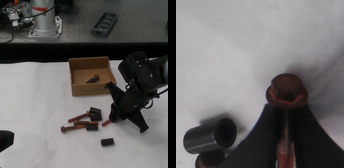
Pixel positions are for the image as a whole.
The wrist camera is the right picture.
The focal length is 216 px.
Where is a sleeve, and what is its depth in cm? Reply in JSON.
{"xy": [210, 135], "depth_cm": 12.6}
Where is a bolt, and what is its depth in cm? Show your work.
Location: (287, 90)
Edge pixels: (266, 91), (307, 91)
Apparent size = 307 − 266 = 41 px
Real size ≈ 1.9 cm
Distance from the camera = focal length × real size ÷ apparent size = 216 × 1.9 ÷ 41 = 10.0 cm
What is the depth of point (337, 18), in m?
0.09
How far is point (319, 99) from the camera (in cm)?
10.9
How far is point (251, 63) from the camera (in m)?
0.12
